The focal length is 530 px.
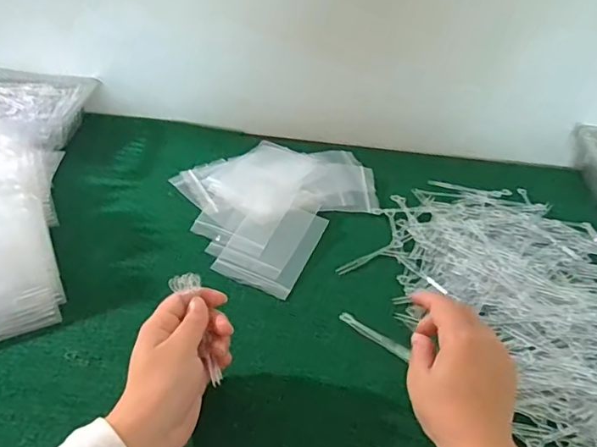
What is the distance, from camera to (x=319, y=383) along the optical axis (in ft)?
1.372

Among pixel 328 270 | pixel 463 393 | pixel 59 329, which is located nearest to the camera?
pixel 463 393

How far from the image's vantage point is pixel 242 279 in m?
0.512

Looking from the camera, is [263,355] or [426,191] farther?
[426,191]

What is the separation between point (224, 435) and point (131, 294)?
0.557 feet

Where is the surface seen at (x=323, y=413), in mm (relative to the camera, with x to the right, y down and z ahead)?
(19, 147, 405)

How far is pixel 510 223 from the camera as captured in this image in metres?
0.610

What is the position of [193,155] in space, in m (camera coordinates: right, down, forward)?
(-0.133, -0.085, 0.669)

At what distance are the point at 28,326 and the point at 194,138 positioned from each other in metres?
0.332

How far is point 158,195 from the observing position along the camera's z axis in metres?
0.608

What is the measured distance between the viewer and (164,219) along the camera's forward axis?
57.5 cm

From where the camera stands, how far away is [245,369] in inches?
17.36

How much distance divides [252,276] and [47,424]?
0.715 feet

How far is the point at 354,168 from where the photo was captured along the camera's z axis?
0.658 meters

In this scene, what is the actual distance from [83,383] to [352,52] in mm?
714

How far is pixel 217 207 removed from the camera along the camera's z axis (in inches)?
23.10

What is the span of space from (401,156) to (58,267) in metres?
0.448

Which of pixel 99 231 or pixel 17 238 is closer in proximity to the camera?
pixel 17 238

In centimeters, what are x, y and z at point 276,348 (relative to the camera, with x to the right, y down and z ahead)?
(-2.1, 11.1, 46.6)

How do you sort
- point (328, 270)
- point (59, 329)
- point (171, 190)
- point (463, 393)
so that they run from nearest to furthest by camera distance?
point (463, 393), point (59, 329), point (328, 270), point (171, 190)

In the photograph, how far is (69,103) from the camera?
655 mm

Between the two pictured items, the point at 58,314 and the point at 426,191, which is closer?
the point at 58,314

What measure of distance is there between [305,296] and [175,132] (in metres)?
0.316
